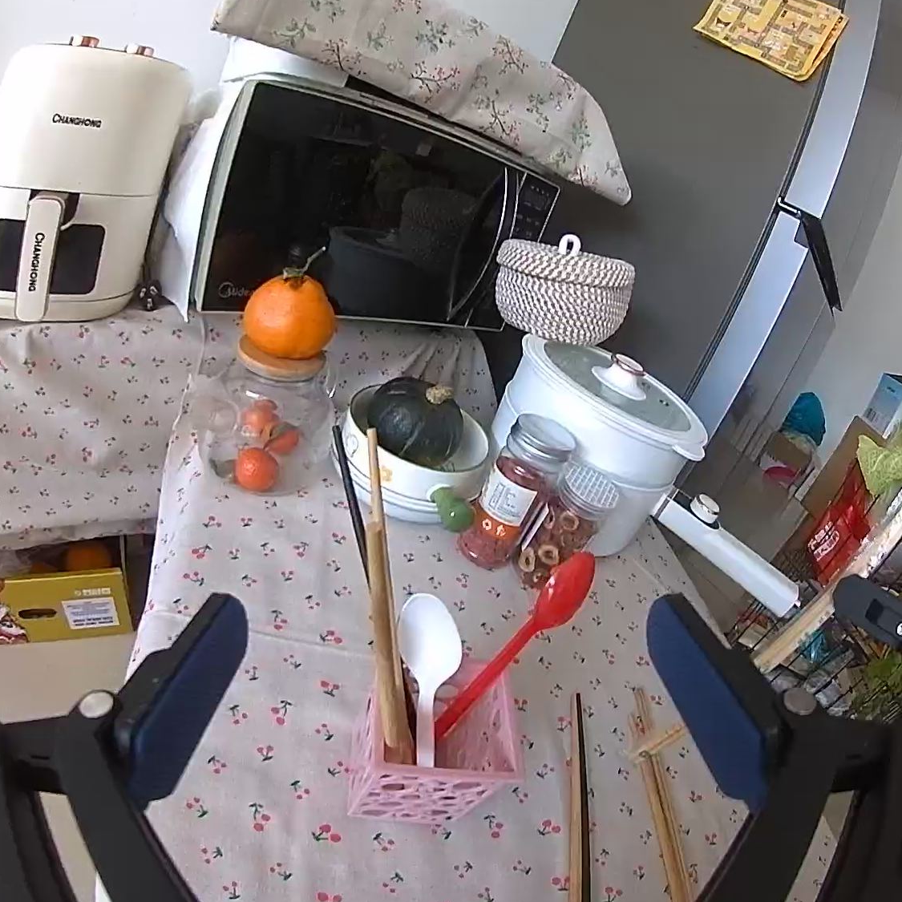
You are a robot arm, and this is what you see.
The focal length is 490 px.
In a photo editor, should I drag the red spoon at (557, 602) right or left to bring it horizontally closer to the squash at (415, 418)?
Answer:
Left.
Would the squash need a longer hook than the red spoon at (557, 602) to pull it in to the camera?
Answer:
Yes.
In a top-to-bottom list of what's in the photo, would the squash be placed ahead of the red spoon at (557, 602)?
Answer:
Yes.
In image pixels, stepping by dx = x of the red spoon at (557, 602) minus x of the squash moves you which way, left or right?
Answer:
Right.
